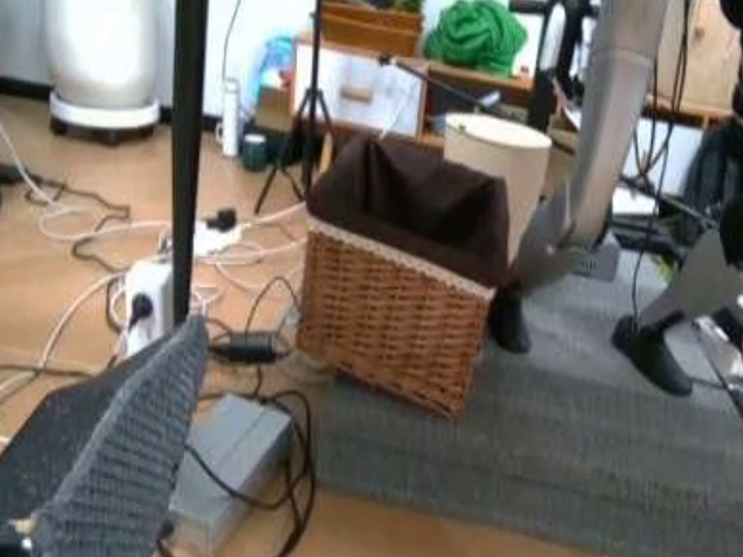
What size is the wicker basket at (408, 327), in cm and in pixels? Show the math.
True size ≈ 28.8 cm
Endpoints: (303, 285), (475, 354)
Apparent size = √((475 - 303)² + (354 - 285)²) = 185 px
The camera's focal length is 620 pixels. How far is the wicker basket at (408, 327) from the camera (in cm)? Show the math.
Distance from the camera = focal length · true size / apparent size = 620 · 28.8 / 185 = 96.5 cm
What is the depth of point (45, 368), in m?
1.15
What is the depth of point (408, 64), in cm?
221.3
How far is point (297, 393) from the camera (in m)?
1.17
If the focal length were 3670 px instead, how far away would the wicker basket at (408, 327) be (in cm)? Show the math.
Distance from the camera = focal length · true size / apparent size = 3670 · 28.8 / 185 = 571.3 cm
